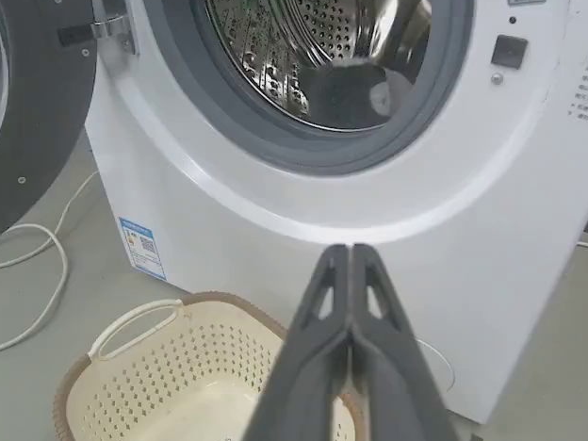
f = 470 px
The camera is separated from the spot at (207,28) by 55.3 cm.
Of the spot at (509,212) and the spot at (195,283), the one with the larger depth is the spot at (195,283).
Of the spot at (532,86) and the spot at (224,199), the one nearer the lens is the spot at (532,86).
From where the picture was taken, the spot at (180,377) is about 63.2 cm away.
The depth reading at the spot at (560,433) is 58.2 cm.
